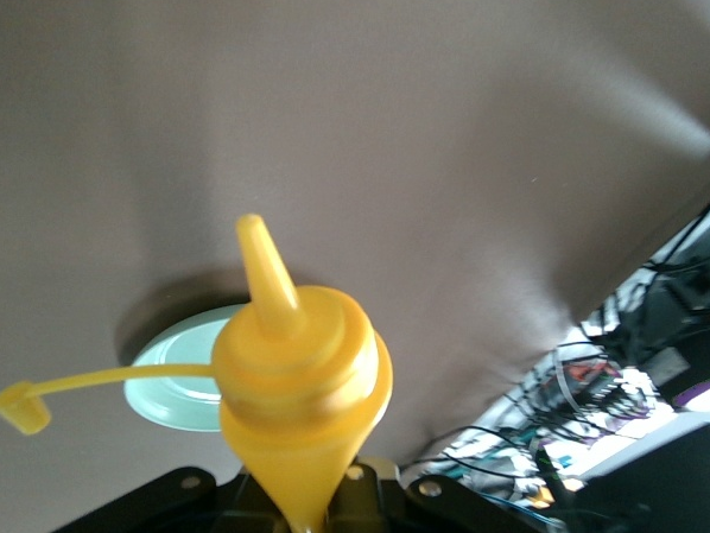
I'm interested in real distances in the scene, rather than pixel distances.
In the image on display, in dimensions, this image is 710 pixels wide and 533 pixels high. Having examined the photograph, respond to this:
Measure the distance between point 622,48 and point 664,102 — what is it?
76mm

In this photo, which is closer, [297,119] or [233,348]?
[233,348]

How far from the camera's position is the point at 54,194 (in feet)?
0.86

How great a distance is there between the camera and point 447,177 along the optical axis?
0.33 m

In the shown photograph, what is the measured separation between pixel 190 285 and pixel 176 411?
170mm

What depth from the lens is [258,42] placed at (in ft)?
0.76

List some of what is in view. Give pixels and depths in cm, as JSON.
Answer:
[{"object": "yellow squeeze bottle", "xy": [298, 366], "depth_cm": 10.1}, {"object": "mint-green plate", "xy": [182, 389], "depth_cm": 43.9}]

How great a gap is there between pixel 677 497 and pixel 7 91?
102.1 cm

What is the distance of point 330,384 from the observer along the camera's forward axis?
10.1cm

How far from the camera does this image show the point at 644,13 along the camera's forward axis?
277mm

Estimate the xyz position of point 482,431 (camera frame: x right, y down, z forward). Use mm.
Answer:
(232, 300, 826)

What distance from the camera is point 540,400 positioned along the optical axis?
0.76 metres

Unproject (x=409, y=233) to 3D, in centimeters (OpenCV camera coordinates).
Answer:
(4.3, -2.7, 36.8)

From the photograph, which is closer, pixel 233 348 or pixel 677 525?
pixel 233 348

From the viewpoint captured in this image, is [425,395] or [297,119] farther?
[425,395]

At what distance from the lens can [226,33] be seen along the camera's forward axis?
0.22 meters

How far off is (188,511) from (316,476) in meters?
0.03

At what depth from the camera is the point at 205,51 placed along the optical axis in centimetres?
22.8
